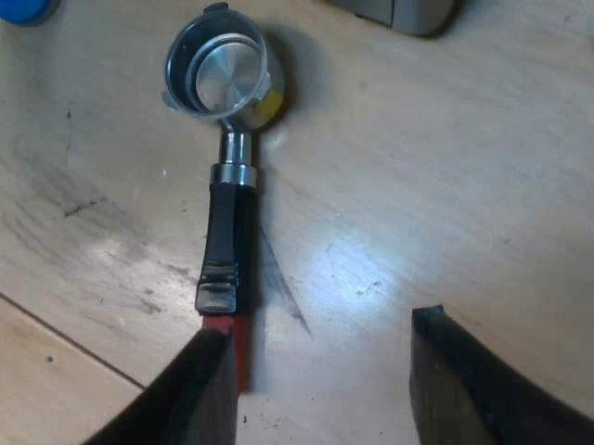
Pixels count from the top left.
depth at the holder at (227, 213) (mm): 306
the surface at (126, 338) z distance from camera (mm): 343
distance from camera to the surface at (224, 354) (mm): 110
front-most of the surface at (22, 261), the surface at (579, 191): surface at (579, 191)
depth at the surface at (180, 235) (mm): 339
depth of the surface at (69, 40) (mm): 369
